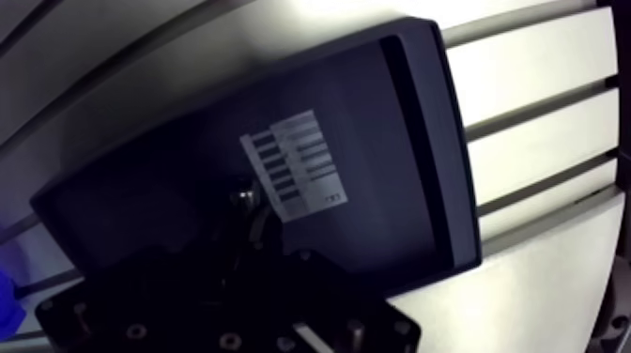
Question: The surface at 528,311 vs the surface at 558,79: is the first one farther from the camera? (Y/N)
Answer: Y

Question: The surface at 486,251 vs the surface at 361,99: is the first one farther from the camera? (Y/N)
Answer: Y

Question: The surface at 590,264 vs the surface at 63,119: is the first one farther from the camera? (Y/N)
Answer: Y

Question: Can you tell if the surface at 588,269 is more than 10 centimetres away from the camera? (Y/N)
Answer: Y

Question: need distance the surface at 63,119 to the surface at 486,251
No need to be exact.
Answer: Around 26 centimetres, point to point.

